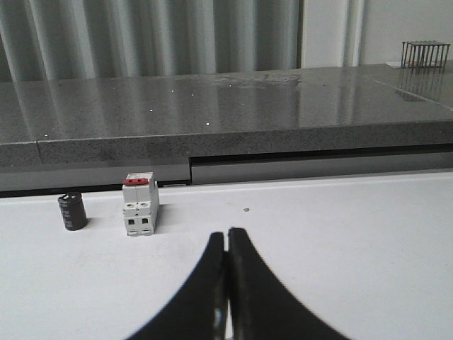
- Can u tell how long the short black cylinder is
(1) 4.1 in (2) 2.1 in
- (2)
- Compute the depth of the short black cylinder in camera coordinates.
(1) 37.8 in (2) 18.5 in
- (2)
